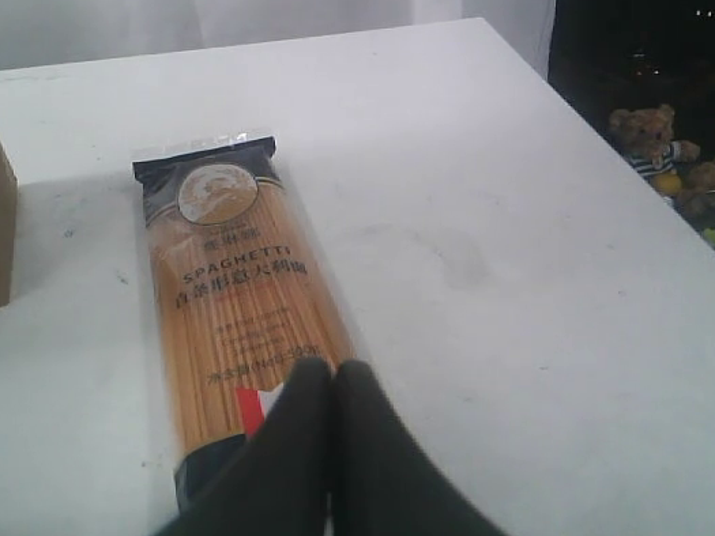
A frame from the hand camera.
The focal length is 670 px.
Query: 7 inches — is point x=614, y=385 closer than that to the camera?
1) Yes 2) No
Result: 2
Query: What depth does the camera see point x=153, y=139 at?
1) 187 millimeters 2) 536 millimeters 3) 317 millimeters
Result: 2
